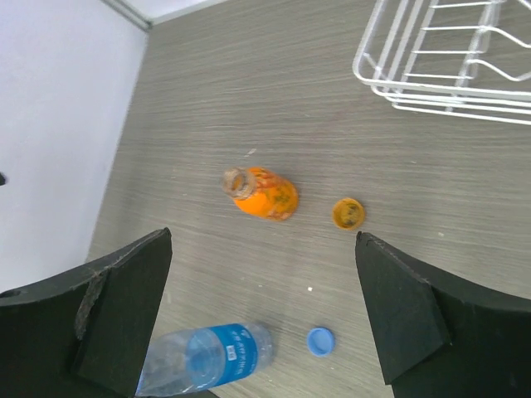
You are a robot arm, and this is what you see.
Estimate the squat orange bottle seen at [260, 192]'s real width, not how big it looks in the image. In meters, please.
Around 0.060 m, I'd say.
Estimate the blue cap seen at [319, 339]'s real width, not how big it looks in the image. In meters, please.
Around 0.035 m, I'd say.
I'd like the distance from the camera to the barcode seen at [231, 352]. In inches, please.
The depth is 14.4 in.
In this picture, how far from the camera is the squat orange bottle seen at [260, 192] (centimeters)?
It's 40.4 cm away.
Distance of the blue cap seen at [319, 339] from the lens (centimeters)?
It's about 40.5 cm away.
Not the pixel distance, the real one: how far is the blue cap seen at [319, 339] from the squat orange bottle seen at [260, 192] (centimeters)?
Around 19.8 cm, point to point.
